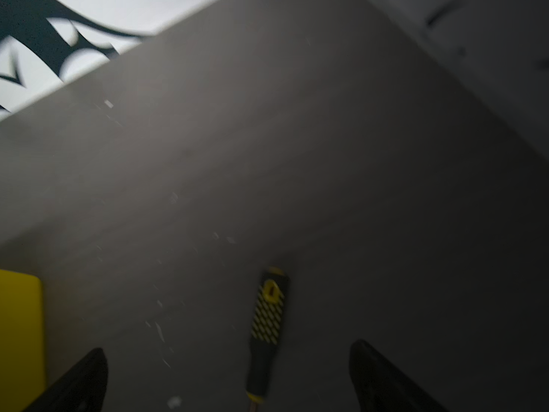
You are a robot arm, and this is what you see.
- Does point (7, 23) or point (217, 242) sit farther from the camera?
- Point (7, 23).
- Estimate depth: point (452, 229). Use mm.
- 242 mm.
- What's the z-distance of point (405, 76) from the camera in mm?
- 317 mm.
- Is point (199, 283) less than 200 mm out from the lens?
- Nope.
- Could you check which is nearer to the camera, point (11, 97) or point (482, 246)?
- Point (482, 246).
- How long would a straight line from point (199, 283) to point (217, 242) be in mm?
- 42 mm.
